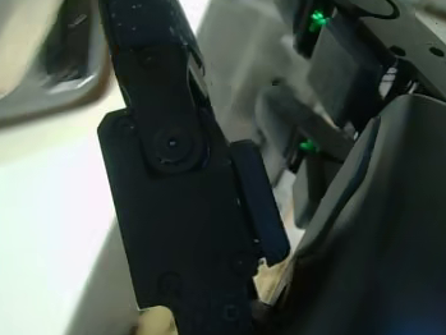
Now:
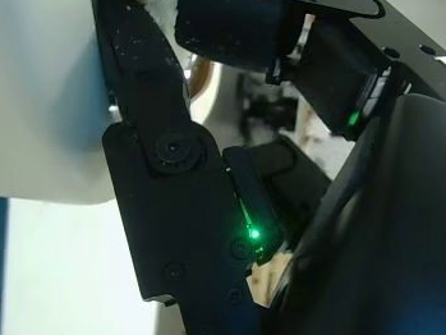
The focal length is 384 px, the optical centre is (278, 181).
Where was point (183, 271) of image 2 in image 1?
on the gripper
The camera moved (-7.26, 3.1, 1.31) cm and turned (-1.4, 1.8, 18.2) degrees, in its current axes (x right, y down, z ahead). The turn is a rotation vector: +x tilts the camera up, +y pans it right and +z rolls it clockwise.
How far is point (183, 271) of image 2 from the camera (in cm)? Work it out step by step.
Same point in image 1: it moves with the camera, so can't triangulate
Depth ≈ 7.3 cm
